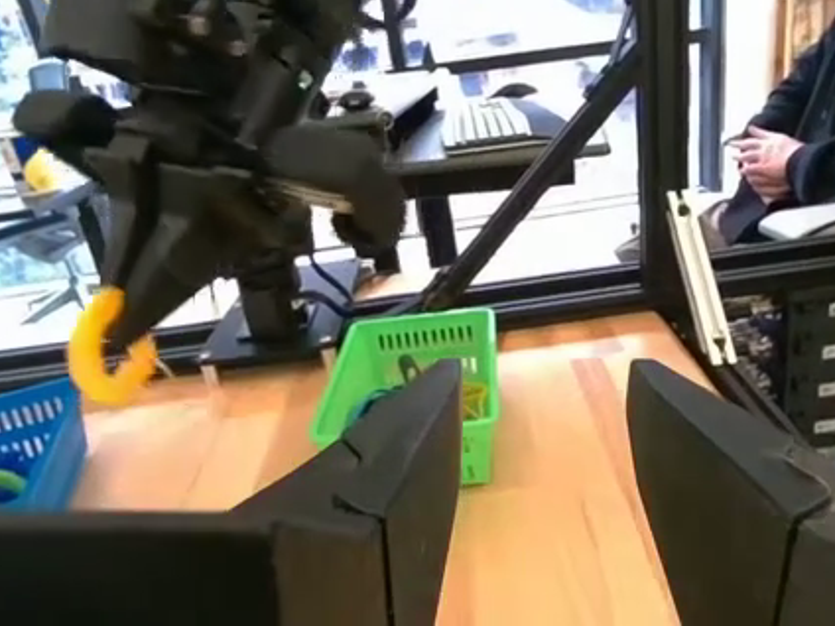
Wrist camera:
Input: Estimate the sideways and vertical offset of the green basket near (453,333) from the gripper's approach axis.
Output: left by 3.6 cm / down by 15.9 cm
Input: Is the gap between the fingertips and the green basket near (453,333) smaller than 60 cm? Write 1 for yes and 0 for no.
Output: 1
